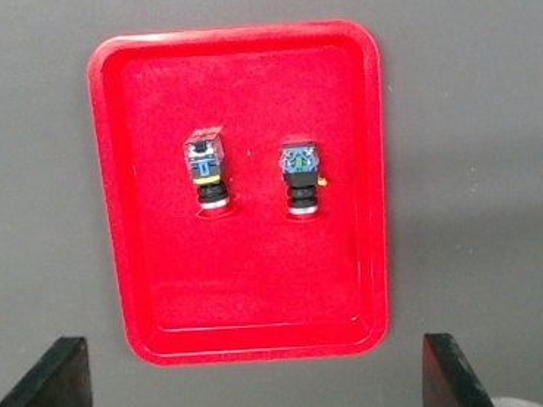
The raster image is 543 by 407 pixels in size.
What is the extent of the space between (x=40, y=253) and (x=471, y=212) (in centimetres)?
44.0

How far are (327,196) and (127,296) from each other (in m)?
0.224

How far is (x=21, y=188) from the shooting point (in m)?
0.577

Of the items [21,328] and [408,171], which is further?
[21,328]

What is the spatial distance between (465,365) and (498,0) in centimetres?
46.5

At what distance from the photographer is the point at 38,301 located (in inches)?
24.15

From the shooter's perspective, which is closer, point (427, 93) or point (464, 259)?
point (427, 93)

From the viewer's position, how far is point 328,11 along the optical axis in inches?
20.23

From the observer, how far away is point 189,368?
63.2 cm

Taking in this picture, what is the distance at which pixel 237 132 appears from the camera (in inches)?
21.75

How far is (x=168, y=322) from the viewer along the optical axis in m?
0.615

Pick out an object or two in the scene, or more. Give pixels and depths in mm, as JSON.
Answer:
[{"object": "red tray", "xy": [246, 284], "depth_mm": 599}]

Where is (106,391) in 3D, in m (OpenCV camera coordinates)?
(-0.179, 0.204, 0.644)

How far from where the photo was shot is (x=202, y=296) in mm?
605

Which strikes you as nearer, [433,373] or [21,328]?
[433,373]

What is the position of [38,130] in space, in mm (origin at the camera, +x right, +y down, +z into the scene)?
(-226, -72, 558)

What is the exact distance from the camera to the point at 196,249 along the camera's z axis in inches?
23.21

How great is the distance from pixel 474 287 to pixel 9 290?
1.587ft
